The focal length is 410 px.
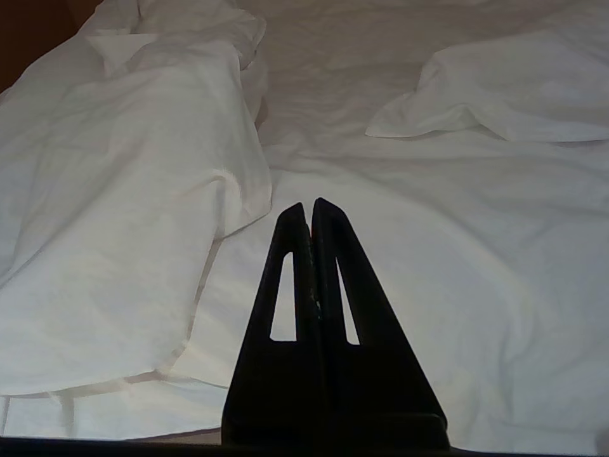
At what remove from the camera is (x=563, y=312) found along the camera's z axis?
1.198 feet

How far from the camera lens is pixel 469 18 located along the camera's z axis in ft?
2.55

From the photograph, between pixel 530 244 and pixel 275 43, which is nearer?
pixel 530 244

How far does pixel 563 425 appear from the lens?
0.34 metres

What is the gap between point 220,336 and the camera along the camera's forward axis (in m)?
0.38

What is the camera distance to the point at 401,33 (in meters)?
0.75

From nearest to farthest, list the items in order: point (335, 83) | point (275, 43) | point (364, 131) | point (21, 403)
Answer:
point (21, 403) → point (364, 131) → point (335, 83) → point (275, 43)

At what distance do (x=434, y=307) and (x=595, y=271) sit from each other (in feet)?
0.47

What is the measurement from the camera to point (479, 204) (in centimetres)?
40.6

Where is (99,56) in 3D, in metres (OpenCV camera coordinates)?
(-0.265, -0.223, 0.515)

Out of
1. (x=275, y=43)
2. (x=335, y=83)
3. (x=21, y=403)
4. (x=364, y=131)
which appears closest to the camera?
(x=21, y=403)

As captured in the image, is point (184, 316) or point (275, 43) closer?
point (184, 316)

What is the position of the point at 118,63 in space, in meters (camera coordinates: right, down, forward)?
(-0.226, -0.201, 0.488)

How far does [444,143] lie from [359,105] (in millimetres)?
138

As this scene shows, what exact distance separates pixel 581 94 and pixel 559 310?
25.3cm

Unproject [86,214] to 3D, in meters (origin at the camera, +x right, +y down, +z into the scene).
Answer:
(-0.184, -0.012, 0.337)

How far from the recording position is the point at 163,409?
0.35 meters

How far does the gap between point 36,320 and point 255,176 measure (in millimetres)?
235

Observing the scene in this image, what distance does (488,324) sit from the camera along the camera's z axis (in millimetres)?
365

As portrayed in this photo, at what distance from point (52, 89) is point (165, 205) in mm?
285

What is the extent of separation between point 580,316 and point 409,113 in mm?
283

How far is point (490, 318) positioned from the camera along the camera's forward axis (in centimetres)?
36.6

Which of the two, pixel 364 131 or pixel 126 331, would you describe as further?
pixel 364 131
